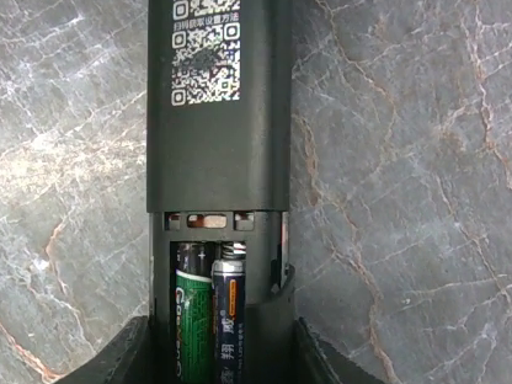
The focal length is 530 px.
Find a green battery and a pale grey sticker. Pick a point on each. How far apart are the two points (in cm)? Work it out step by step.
Green battery: pixel (193, 283), depth: about 13.7 cm
Pale grey sticker: pixel (207, 0), depth: about 13.3 cm
Offset across the image: about 7.1 cm
Depth offset = 13.7 - 13.3 = 0.4 cm
Total distance = sqrt(offset across the image^2 + depth offset^2) = sqrt(7.1^2 + 0.4^2) = 7.1 cm
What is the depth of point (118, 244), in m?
0.153
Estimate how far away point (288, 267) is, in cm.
14.3
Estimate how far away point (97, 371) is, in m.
0.102
